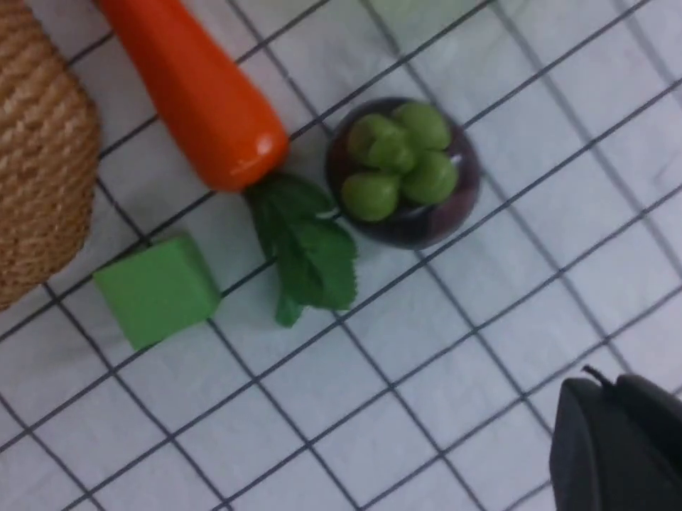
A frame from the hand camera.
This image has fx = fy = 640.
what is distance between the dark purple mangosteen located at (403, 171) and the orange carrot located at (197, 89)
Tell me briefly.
approx 4in
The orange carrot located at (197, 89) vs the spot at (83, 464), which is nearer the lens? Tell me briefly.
The orange carrot located at (197, 89), by the look of it.
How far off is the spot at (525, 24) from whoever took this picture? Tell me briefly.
Maybe 11in.
